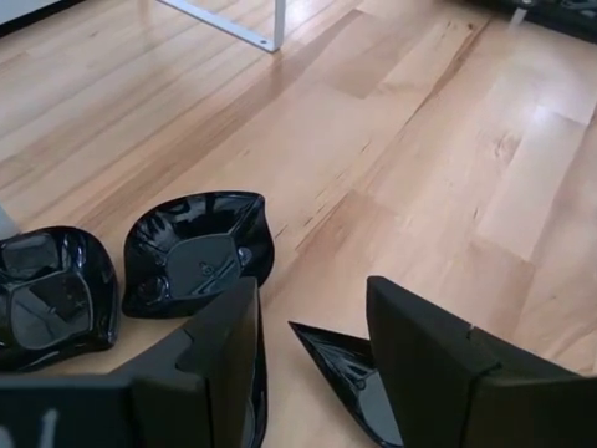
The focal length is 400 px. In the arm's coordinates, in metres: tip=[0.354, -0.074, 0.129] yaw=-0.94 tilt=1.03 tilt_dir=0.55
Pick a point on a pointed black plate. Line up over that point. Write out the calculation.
Pointed black plate: at (340, 373)
Going straight down, the gripper lands at: (268, 422)
Offset right in the image ~ 0.037 m
Offset up in the image ~ 0.021 m
Image right, in the arm's axes = (cos(yaw), sin(yaw)) = (cos(-0.94), sin(-0.94)) = (0.590, -0.808)
Image up, in the arm's axes = (-sin(yaw), cos(yaw)) = (0.808, 0.590)
Move = offset right * image right + offset up * image up = 0.037 * (0.590, -0.808) + 0.021 * (0.808, 0.590) = (0.039, -0.018) m
Goal = tip + move = (0.354, -0.074) + (0.039, -0.018) = (0.393, -0.092) m
Distance to move = sqrt(0.039**2 + (-0.018)**2) = 0.043 m
Lined up before the move (within 0.02 m)? 0.043 >= 0.02, so no
